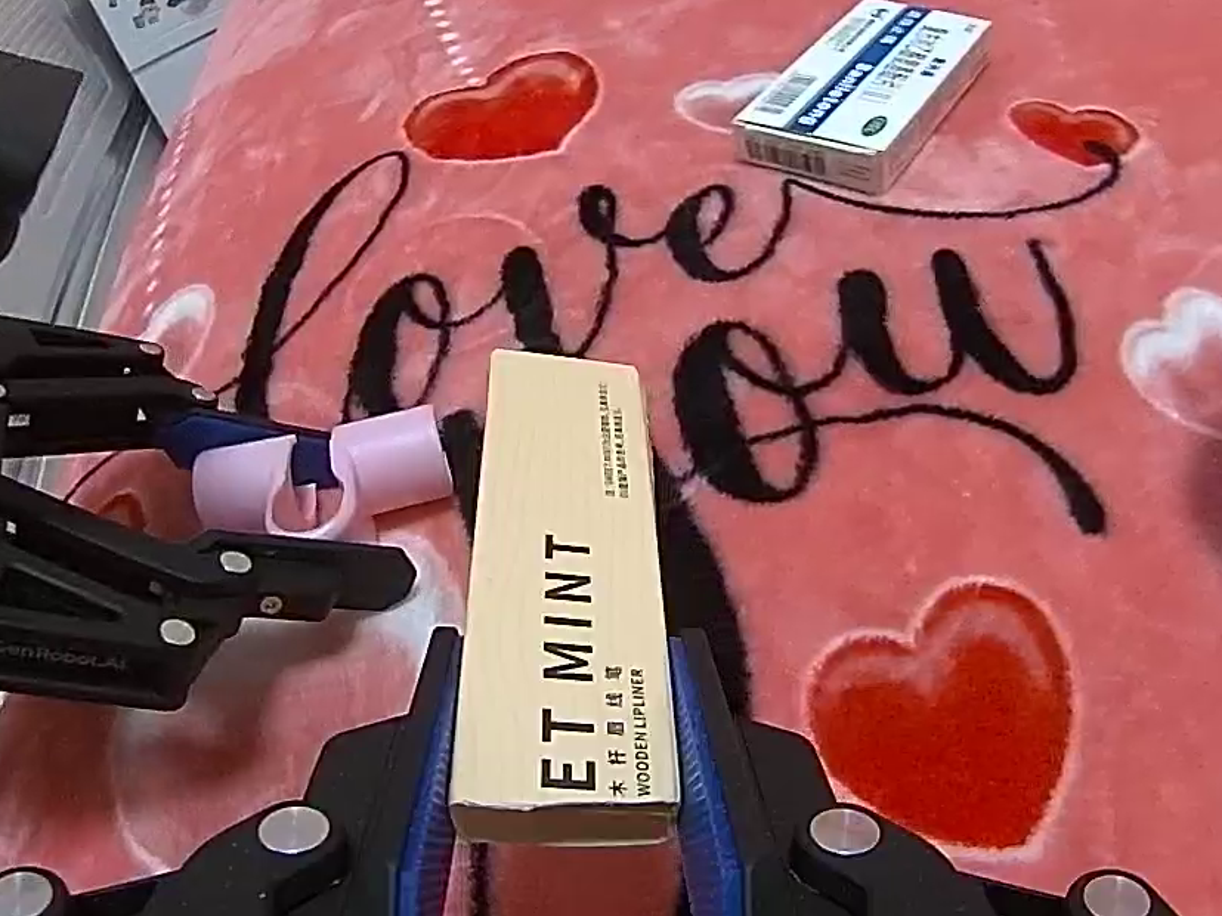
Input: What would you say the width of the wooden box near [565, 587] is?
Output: 1.0 inches
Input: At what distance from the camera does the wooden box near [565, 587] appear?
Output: 4.8 inches
